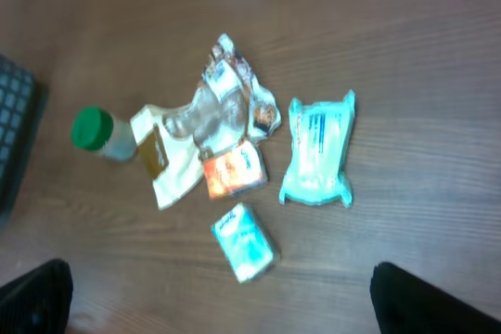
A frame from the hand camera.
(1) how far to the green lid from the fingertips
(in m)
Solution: roughly 0.404 meters
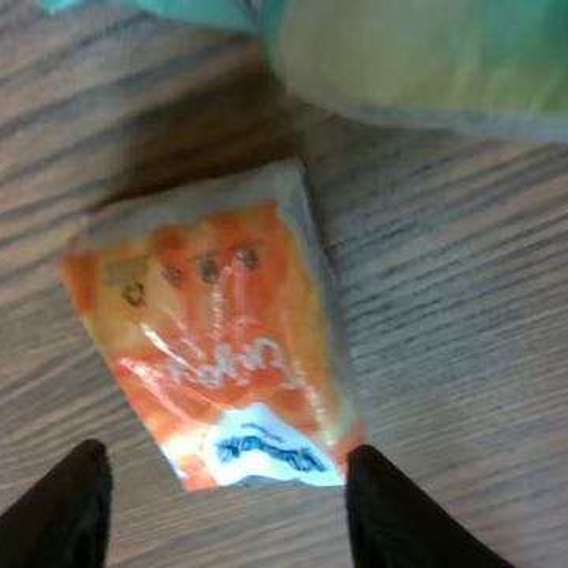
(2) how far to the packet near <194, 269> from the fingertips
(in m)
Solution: roughly 0.038 meters
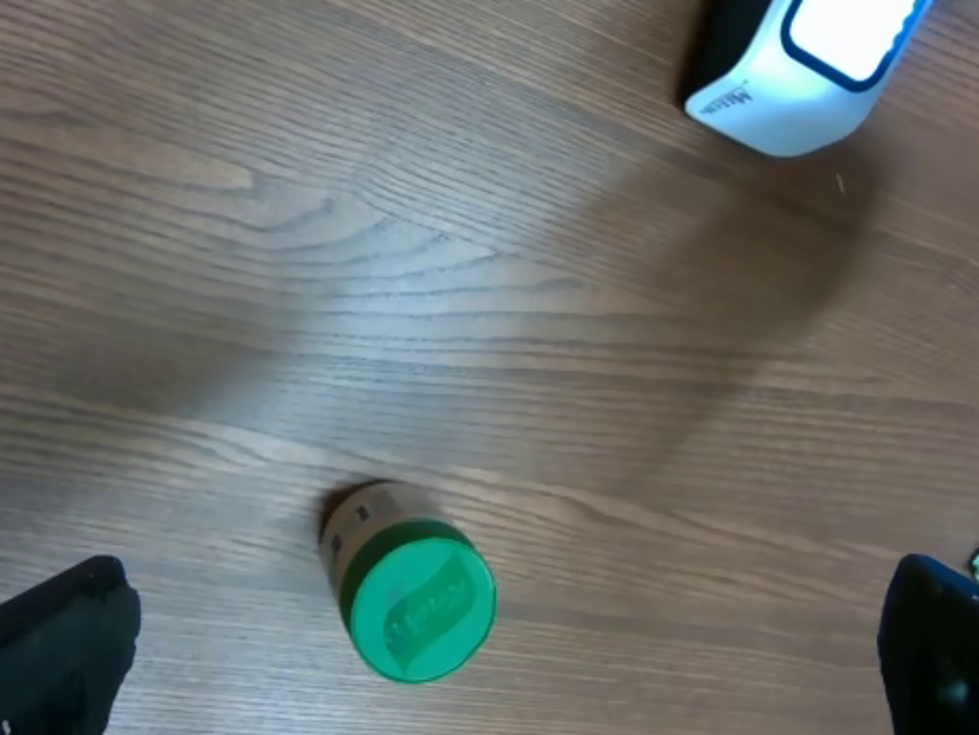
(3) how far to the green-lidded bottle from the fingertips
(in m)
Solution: roughly 0.202 meters
